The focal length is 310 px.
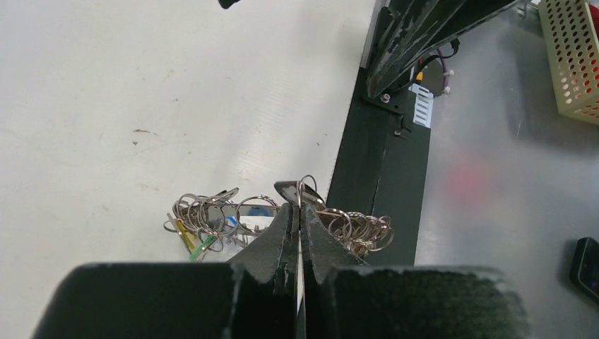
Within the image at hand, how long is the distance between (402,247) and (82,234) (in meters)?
0.359

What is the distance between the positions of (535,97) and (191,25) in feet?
1.907

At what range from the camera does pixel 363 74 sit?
0.457m

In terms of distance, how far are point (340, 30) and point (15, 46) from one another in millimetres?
414

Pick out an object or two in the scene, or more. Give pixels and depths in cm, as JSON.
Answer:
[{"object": "beige perforated basket", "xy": [575, 63], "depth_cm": 51.7}]

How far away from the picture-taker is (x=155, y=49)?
0.387 m

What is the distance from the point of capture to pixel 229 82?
0.399 metres

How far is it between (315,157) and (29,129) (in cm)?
31.9

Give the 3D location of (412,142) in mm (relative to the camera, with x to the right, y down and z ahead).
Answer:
(155, -43, 437)

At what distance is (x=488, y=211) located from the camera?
0.436 metres

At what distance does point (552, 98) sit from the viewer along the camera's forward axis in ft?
1.800

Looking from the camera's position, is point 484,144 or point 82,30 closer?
point 82,30

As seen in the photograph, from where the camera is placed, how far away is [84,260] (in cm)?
30.3

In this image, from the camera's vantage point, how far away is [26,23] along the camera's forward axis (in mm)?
356

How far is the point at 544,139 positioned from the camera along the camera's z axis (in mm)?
510

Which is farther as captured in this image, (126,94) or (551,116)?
(551,116)

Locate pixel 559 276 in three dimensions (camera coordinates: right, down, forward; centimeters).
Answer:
(36.4, 14.7, 43.0)

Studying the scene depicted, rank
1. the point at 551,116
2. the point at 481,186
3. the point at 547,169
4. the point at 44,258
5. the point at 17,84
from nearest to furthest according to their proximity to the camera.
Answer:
the point at 44,258, the point at 17,84, the point at 481,186, the point at 547,169, the point at 551,116
